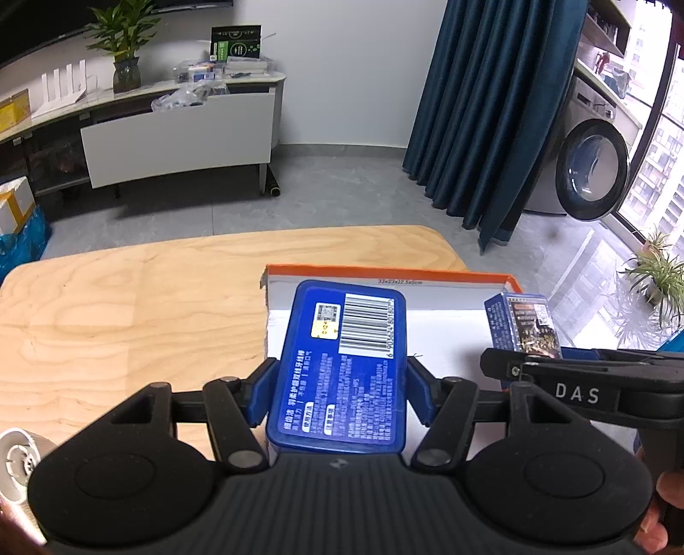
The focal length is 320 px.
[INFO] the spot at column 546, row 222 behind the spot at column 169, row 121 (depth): 78 centimeters
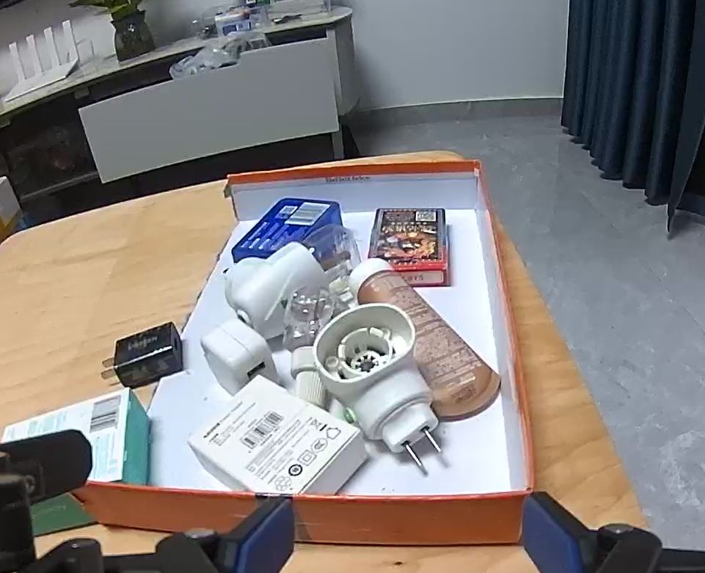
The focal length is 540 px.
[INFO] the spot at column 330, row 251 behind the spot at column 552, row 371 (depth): 7 centimeters
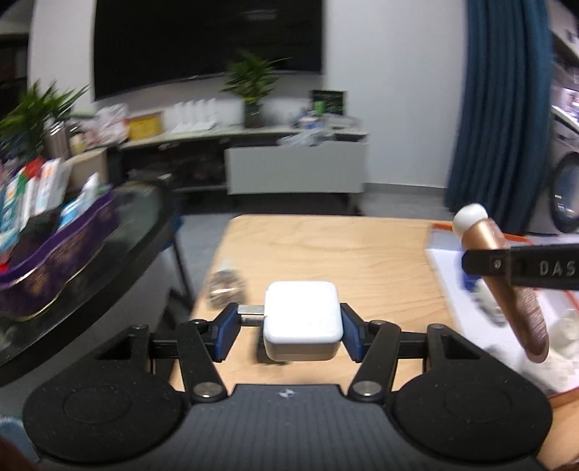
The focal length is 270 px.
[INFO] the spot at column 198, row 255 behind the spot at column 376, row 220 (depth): 57 centimeters
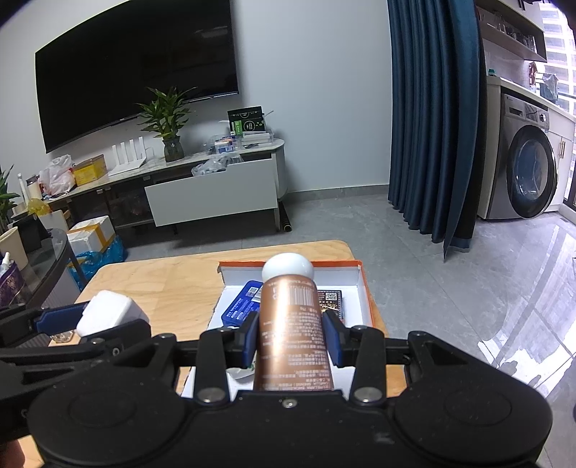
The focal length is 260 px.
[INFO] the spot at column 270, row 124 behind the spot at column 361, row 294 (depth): 106 centimeters
